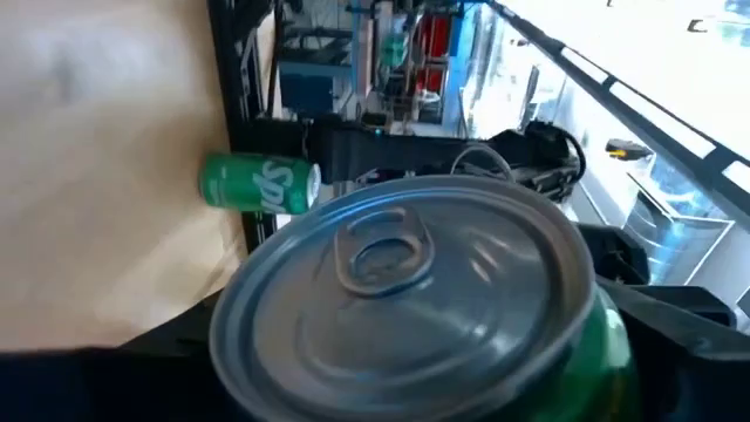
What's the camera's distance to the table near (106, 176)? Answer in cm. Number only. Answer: 28.2
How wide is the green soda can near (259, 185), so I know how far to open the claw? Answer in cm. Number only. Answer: 6.1
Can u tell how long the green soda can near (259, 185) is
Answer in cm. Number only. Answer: 12.5
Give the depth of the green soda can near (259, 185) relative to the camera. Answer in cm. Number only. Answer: 40.3
